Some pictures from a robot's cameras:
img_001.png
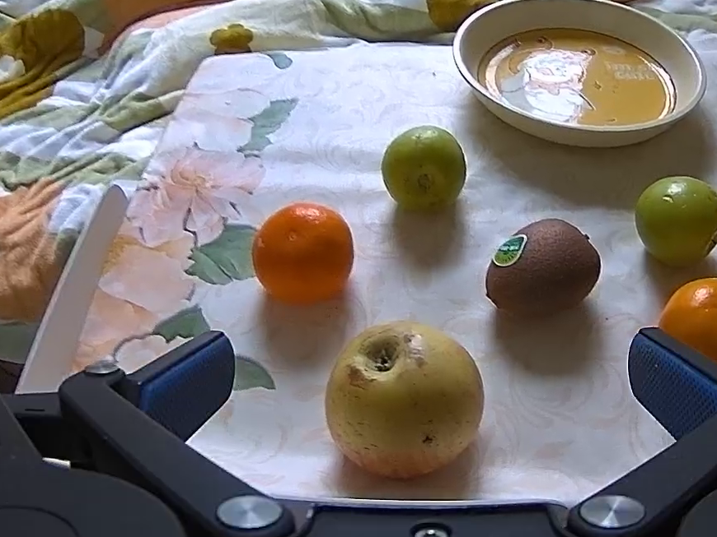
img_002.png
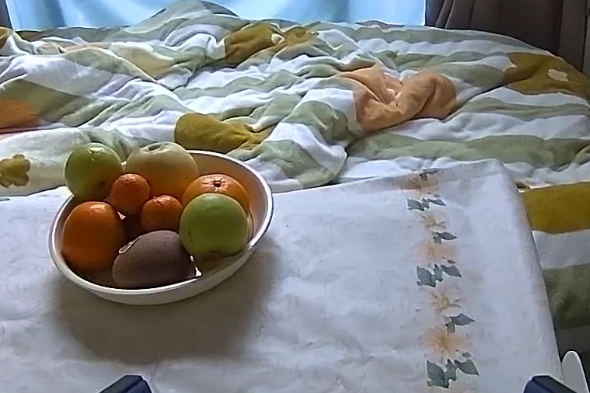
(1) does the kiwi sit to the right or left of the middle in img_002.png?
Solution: left
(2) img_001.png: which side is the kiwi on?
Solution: right
